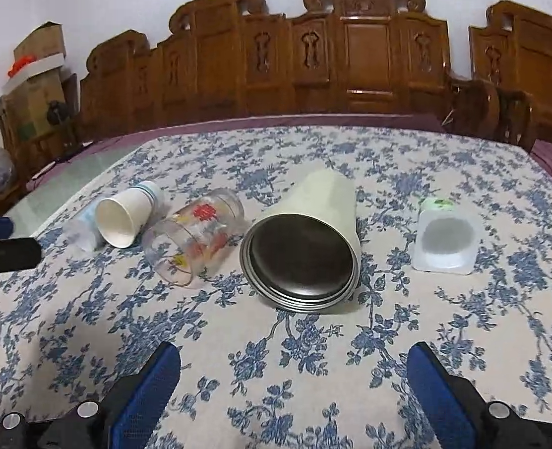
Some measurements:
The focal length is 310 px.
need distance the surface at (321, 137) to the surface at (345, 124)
Straight line: 504 millimetres.

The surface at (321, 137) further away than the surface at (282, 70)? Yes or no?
No

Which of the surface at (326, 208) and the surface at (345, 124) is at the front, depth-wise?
Should be the surface at (326, 208).

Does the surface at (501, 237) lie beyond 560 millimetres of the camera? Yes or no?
No

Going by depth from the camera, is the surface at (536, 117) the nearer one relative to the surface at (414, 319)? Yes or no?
No

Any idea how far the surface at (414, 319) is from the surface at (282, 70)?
Close to 1296 millimetres.

